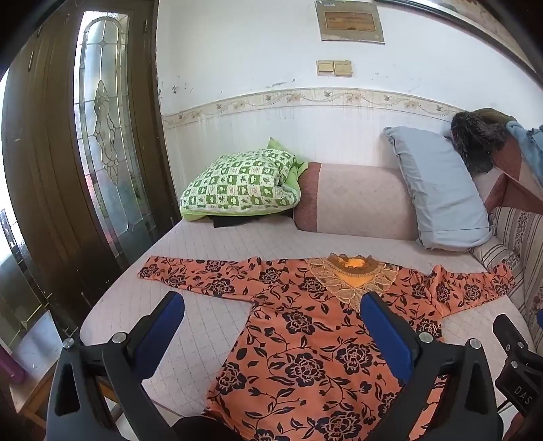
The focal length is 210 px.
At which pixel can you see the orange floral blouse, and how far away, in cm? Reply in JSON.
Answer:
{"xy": [305, 339], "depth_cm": 38.6}

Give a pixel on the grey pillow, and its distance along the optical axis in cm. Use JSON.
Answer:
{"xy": [437, 189], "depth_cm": 56.8}

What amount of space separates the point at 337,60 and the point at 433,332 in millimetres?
1146

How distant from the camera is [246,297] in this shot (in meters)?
0.50

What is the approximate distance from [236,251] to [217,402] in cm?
49.8

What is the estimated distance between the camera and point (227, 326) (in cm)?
43.2

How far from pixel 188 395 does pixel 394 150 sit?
3.566ft

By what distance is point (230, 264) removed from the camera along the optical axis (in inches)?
24.96

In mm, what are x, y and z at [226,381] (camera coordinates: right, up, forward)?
(-82, -271, 305)

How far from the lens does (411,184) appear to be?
2.128ft

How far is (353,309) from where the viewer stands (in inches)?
17.95

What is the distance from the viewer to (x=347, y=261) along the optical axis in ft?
1.98

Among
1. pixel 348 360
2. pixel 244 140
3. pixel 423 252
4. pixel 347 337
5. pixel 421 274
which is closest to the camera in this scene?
pixel 348 360

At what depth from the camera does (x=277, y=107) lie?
0.94 metres

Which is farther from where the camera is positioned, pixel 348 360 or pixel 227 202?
pixel 227 202

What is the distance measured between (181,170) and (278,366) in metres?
1.33

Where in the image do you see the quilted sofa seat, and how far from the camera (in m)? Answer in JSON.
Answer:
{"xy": [210, 326], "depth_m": 0.433}

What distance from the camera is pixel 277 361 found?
1.130 feet

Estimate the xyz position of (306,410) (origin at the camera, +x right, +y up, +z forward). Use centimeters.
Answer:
(5.8, -29.6, 24.9)

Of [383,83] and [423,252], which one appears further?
[383,83]
